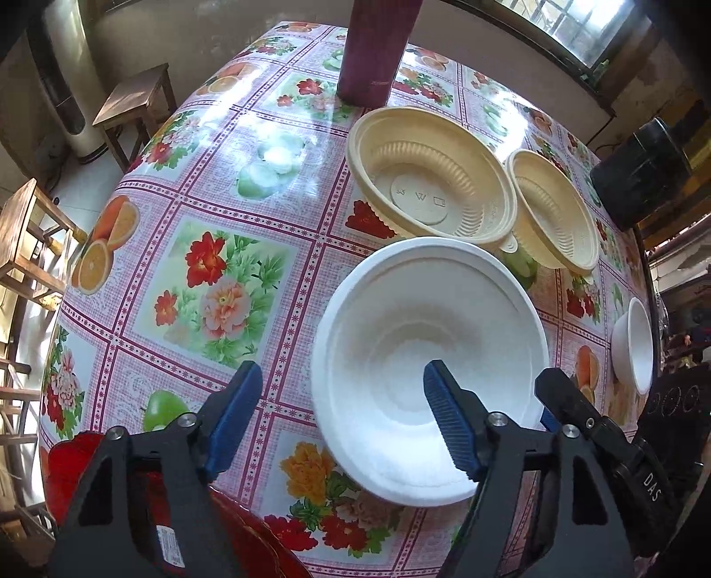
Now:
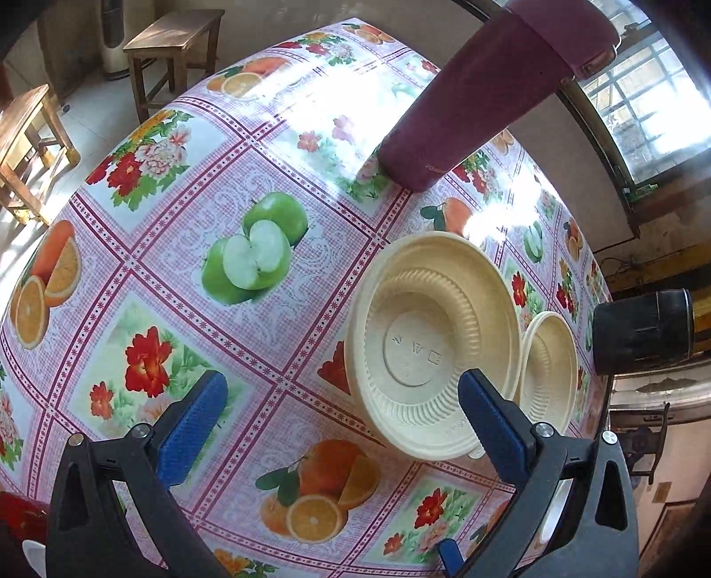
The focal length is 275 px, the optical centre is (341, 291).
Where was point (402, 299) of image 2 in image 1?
[393, 168]
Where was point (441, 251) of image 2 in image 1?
[402, 121]
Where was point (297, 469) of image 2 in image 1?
hidden
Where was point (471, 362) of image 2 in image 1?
[474, 201]
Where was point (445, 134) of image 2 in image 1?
[374, 57]
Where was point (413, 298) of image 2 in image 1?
[402, 166]
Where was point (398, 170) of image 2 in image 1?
[356, 97]
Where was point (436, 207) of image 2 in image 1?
hidden
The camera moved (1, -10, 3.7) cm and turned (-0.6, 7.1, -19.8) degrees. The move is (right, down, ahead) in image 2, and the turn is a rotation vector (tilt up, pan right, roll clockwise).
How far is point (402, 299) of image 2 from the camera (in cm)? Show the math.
Match in image 1: (393, 168)
Lens distortion: too large to triangulate
Depth by eye ≈ 19.3 cm
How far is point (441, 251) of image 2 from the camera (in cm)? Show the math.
Match in image 1: (402, 121)
Lens distortion: too large to triangulate
Depth by eye ≈ 17.0 cm
